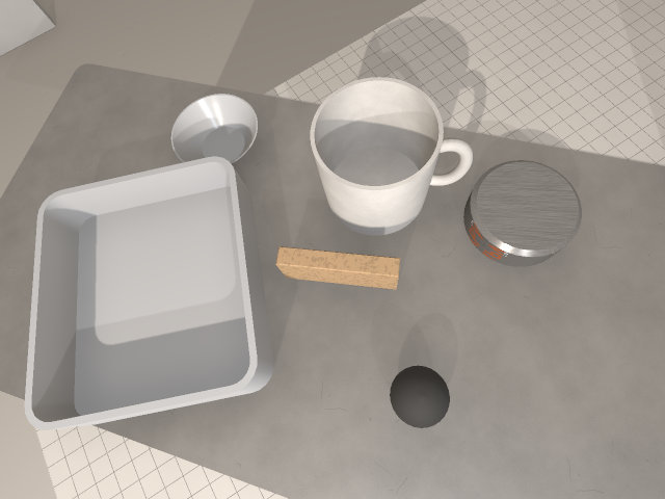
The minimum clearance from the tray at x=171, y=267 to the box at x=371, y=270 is 2.1 cm.
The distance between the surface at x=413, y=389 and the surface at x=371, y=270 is 8.9 cm.
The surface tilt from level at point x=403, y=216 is 88 deg.
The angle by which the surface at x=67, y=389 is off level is 90 deg.
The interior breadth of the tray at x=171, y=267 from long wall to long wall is 16.4 cm.
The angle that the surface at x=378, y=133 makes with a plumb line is 2 deg.
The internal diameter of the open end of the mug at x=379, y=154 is 8.9 cm.
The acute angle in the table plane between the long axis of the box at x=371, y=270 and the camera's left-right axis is 8 deg.
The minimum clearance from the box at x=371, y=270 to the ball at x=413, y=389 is 6.4 cm.
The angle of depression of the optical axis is 70 deg.
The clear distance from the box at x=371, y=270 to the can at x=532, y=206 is 6.8 cm.
